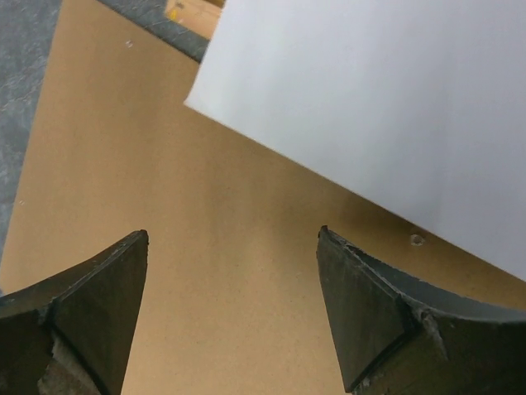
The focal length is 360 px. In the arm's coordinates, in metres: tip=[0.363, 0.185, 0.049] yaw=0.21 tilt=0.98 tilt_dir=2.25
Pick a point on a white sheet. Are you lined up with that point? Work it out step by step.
White sheet: pixel (416, 94)
Where the gripper would land if lowered vertically: (273, 227)
Offset right in the image ~ 0.066 m
Offset up in the image ~ 0.054 m
Image right, in the arm's axes = (cos(yaw), sin(yaw)) = (cos(0.21), sin(0.21)) = (0.978, 0.208)
Image up, in the arm's axes = (-sin(yaw), cos(yaw)) = (-0.208, 0.978)
Move = offset right * image right + offset up * image up = 0.066 * (0.978, 0.208) + 0.054 * (-0.208, 0.978) = (0.053, 0.067) m
New position = tip + move = (0.363, 0.185) + (0.053, 0.067) = (0.416, 0.252) m
Distance to move = sqrt(0.053**2 + 0.067**2) = 0.085 m
Lined up (within 0.02 m)? 0.085 >= 0.02, so no
